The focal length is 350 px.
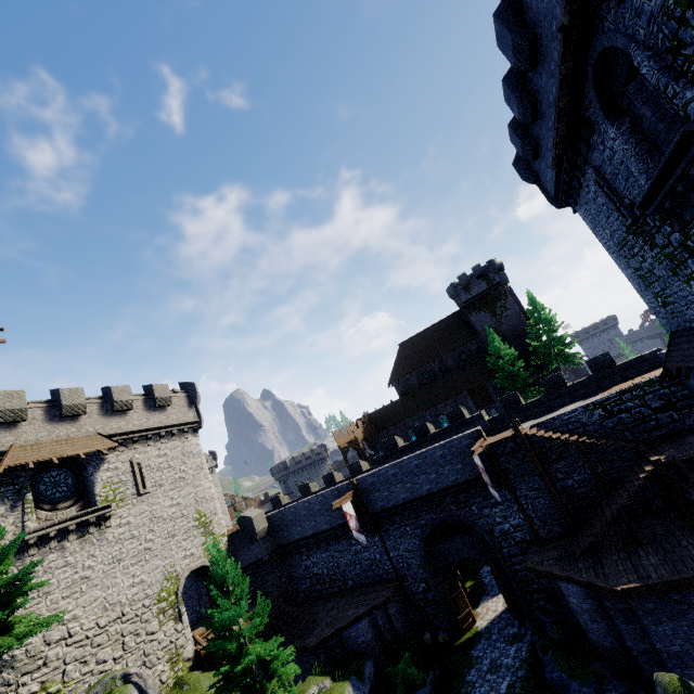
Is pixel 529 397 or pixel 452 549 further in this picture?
pixel 529 397

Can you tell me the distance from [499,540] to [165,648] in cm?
2066

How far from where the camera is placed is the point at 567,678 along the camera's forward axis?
14.1 m

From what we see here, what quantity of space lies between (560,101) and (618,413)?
16.2 meters

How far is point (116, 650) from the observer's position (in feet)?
60.5

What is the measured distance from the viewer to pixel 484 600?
2444cm

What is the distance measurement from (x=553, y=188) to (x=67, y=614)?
33208 millimetres

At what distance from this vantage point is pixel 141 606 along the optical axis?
2044 centimetres

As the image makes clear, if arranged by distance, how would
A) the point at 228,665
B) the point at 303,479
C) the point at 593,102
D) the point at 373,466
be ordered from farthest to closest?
the point at 303,479 > the point at 373,466 > the point at 228,665 > the point at 593,102

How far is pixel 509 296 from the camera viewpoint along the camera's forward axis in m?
47.0

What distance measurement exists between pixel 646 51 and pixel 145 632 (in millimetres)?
31676

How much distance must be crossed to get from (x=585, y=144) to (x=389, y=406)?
43.3m

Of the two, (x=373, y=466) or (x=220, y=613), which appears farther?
(x=373, y=466)

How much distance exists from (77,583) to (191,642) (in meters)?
7.82

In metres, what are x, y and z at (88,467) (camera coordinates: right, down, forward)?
(-16.23, 7.59, 21.78)

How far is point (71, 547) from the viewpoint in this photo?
19.3 meters

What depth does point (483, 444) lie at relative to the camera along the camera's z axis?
20.6 metres

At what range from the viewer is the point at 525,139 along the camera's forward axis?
641 inches

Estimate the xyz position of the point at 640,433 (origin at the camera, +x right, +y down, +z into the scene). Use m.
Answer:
(15.37, 4.52, 18.19)

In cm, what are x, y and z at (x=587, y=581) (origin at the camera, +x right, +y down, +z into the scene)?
(1025, 1002, 1481)

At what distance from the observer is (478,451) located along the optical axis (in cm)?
1892

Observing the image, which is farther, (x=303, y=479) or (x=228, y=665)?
(x=303, y=479)

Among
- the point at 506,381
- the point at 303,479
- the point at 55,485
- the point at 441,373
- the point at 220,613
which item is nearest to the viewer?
the point at 220,613
